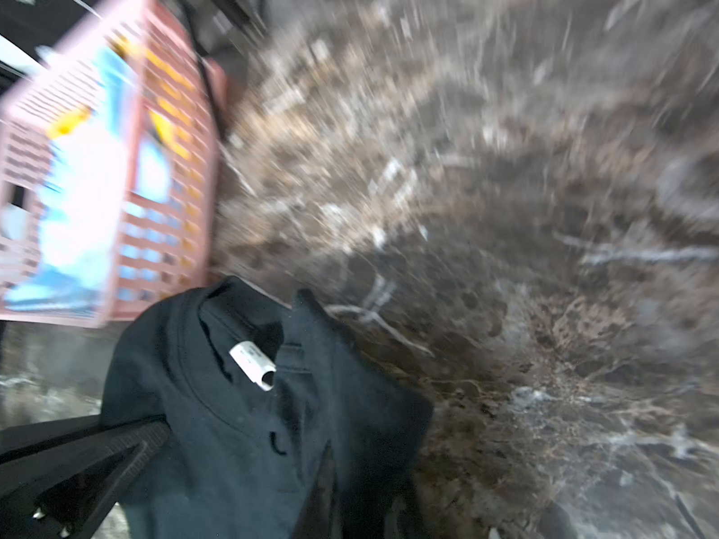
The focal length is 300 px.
**Find the distance between pixel (82, 398) and pixel (623, 116). [centimetres] Leave out the unit.**
58.0

**I want to know how far pixel (108, 90) is from the camera. [centimetres] Leave out the unit.**
34.3

**What is the depth separation between pixel (190, 413) and pixel (15, 417), the farther of the two in centimetres? Leave out the unit.**
29.7

**Is pixel (82, 398) out past 70 cm from the camera? Write 1 for yes and 0 for no.**
0

**Find the real distance, not the image one, between pixel (188, 208) and pixel (190, 413). [centimetres] Leave out the unit.**
16.6

